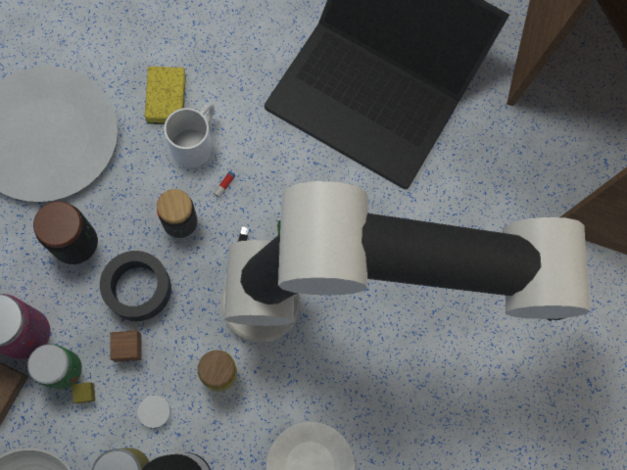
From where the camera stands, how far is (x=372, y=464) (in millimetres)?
1248

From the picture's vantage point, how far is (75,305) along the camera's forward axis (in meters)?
1.284

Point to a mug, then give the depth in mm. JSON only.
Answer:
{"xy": [189, 134], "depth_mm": 1374}

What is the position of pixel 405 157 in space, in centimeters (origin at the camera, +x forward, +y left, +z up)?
(138.2, -16.7, 14.2)

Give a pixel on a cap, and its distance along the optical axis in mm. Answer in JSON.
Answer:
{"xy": [154, 411], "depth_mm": 1230}

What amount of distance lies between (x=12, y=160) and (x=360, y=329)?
0.680 metres

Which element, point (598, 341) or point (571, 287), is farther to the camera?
point (598, 341)

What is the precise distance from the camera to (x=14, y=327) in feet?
3.682

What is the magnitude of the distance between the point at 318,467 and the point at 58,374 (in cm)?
43.9

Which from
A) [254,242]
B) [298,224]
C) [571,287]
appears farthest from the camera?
[254,242]

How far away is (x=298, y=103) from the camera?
1.396 meters

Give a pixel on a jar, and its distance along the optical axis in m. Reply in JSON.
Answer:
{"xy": [54, 366], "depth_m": 1.162}

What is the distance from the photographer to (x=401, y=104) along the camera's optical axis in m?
1.409

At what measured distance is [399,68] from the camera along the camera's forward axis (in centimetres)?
142.8

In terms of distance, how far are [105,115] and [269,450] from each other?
0.654 m

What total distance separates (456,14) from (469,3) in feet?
0.102

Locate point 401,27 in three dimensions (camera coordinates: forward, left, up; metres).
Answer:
(1.381, -0.160, 0.377)

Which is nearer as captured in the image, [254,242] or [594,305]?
[254,242]

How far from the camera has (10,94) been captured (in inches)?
53.62

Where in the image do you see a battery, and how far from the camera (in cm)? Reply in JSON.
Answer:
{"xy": [224, 184], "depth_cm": 134.3}

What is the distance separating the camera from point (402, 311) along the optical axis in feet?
4.326
